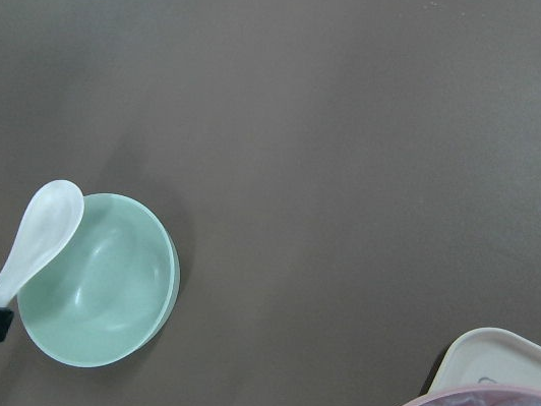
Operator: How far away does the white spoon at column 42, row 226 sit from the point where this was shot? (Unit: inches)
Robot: The white spoon at column 42, row 226 has a depth from the camera of 13.2 in.
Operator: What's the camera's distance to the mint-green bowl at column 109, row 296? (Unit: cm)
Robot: Measured from the camera, the mint-green bowl at column 109, row 296 is 40.9 cm away.
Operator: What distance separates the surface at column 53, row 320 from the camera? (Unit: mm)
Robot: Looking through the camera, the surface at column 53, row 320 is about 388 mm away.
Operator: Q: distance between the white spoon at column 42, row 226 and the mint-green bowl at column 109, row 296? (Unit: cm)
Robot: The segment joining the white spoon at column 42, row 226 and the mint-green bowl at column 109, row 296 has a length of 10.1 cm.
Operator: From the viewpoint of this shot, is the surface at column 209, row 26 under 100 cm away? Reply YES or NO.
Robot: YES
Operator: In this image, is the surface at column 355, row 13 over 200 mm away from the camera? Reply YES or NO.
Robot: YES
